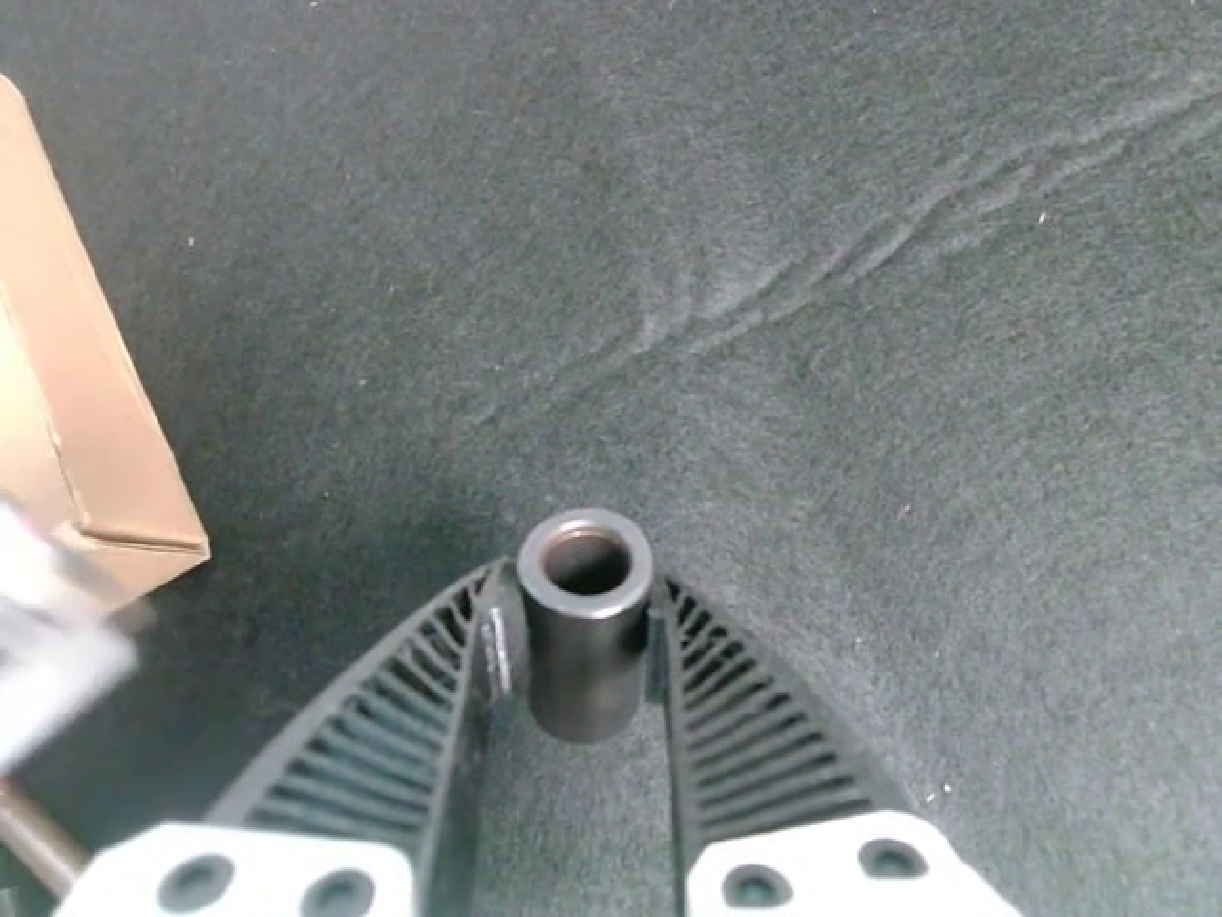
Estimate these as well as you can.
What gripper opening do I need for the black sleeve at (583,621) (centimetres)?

1.7

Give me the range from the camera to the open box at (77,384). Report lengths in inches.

7.4

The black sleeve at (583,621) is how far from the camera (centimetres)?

11.8

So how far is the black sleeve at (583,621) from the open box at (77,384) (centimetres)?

13.9

